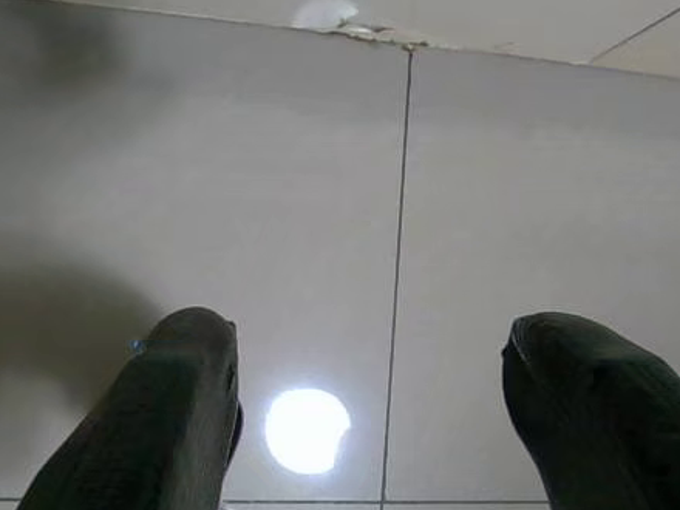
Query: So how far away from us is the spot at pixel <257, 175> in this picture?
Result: 68.5 cm.
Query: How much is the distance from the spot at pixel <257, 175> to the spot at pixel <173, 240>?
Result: 11.4 cm.
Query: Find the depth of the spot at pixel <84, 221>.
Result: 64.5 cm.
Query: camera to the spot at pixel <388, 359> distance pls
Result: 70.8 cm.
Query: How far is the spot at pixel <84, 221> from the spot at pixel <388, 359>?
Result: 36.1 cm.
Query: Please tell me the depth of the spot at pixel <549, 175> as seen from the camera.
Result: 74.9 cm.
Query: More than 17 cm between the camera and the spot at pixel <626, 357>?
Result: No.
